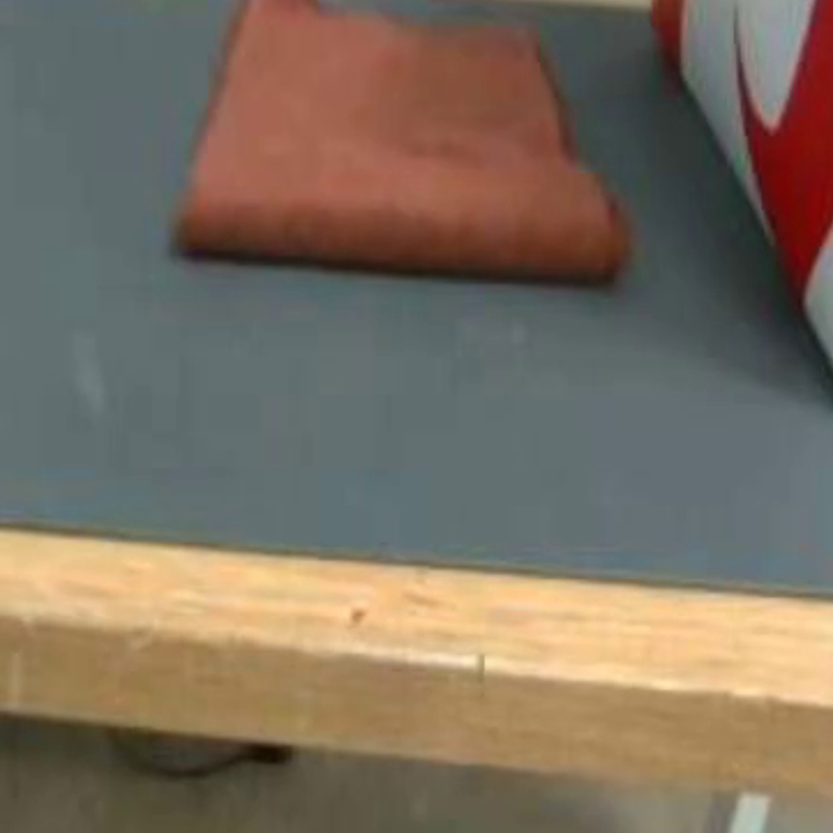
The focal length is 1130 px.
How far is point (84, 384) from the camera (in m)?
0.315
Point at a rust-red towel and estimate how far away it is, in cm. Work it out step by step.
Location: (368, 141)
Edge pixels: (210, 104), (569, 135)
Apparent size = √((569 - 210)² + (135 - 104)²) = 360 px
Real size ≈ 13.9 cm
Distance from the camera = focal length × real size / apparent size = 1130 × 13.9 / 360 = 43.6 cm
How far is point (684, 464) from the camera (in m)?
0.304
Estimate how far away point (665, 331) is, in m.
0.358
